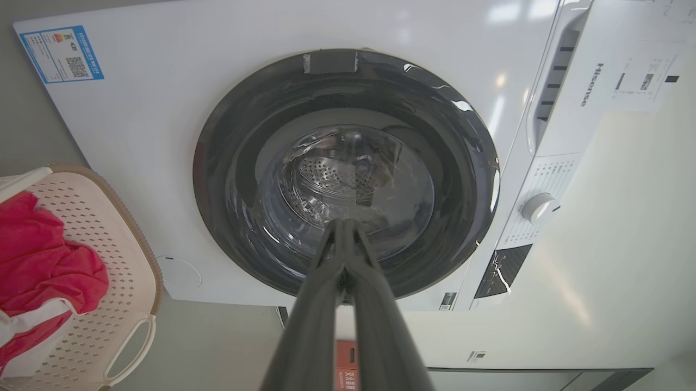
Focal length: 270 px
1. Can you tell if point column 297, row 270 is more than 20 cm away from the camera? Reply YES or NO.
YES
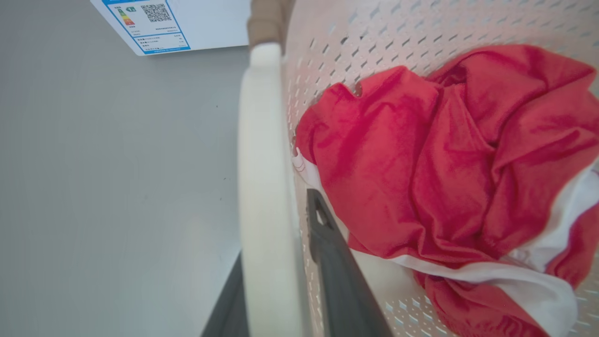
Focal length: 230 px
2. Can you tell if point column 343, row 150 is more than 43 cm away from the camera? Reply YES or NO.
NO
